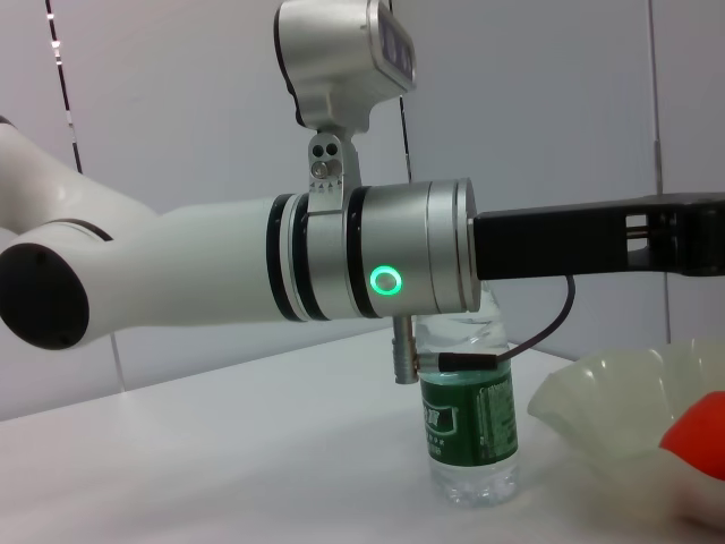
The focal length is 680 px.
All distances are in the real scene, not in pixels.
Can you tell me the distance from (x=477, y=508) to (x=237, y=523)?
0.158m

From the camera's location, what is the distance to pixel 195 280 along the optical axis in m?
0.339

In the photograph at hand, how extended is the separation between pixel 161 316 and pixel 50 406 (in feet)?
1.668

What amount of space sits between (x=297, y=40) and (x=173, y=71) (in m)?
0.546

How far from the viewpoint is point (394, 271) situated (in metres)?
0.322

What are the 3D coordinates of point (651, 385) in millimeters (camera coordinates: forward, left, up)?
(511, -208, -83)

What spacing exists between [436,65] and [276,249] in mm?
558

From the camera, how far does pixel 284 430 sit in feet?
2.006

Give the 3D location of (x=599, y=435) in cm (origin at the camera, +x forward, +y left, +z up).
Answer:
(48.1, -16.0, -11.3)

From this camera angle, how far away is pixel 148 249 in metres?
0.345

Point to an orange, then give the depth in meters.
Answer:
(701, 435), 0.376 meters

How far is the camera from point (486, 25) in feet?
2.378

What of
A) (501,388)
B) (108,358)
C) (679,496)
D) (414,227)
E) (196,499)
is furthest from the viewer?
(108,358)

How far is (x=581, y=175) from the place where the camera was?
25.27 inches

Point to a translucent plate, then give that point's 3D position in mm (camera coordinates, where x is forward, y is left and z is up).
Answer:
(600, 391), at (504, -168, -86)

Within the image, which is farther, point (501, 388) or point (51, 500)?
point (51, 500)

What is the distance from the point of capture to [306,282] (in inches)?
13.05

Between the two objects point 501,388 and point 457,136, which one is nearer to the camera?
point 501,388

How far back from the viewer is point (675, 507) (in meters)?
0.384
